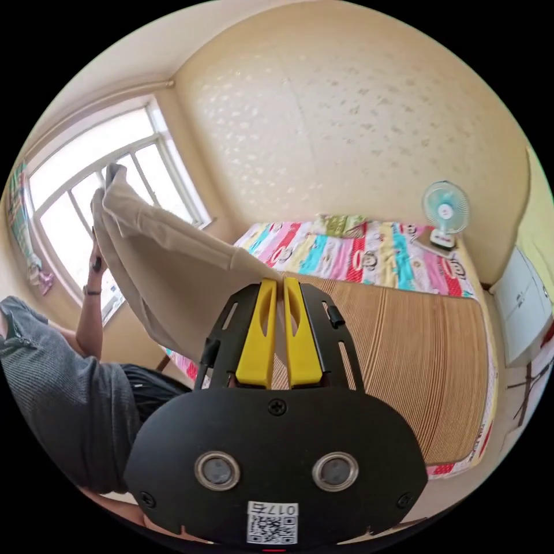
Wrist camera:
Distance from camera to the spot at (x=343, y=309): does it exceed 20 in?
Yes

Is the spot at (x=182, y=360) in excess of 17 in from the lens?
Yes

